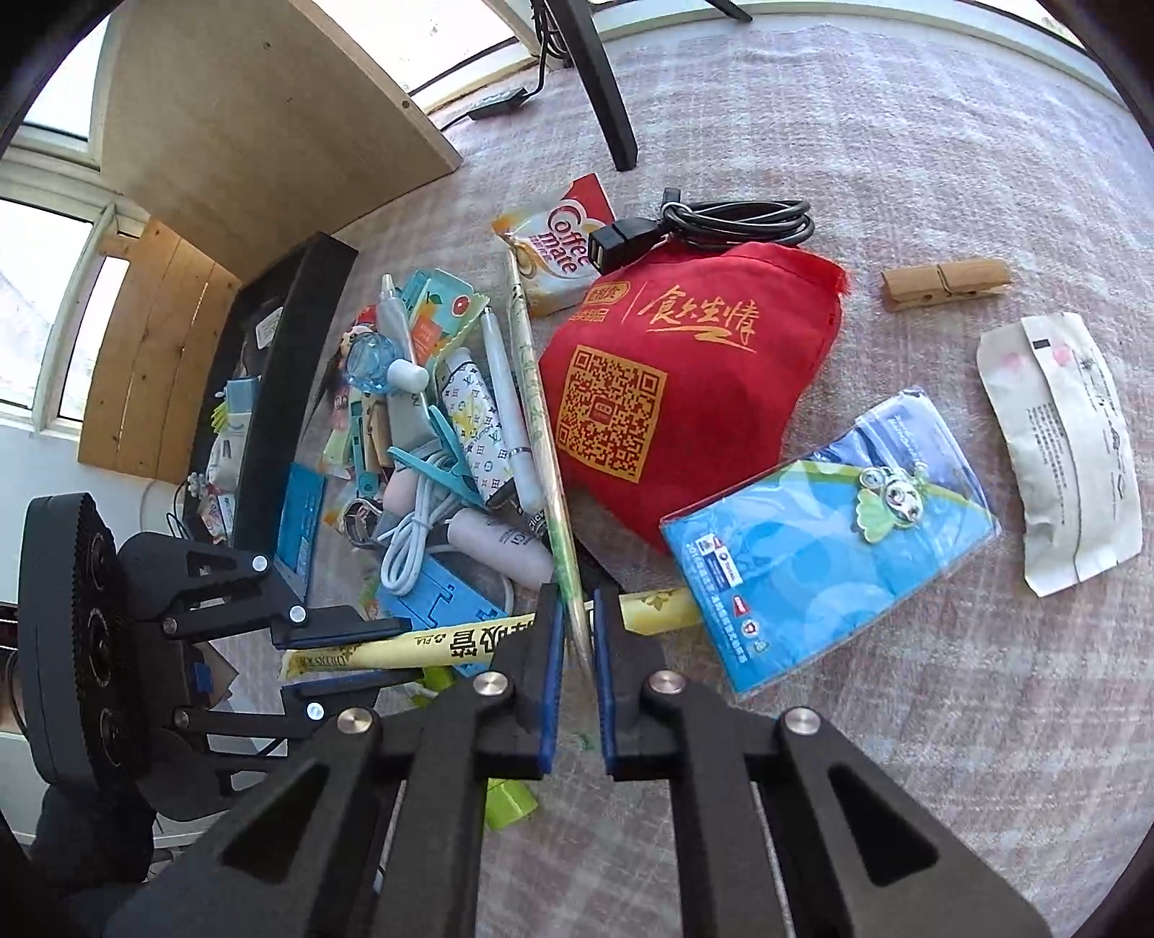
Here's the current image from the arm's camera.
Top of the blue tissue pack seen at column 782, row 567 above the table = 3 cm
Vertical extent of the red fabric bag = 5 cm
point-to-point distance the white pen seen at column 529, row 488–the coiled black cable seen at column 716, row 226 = 12 cm
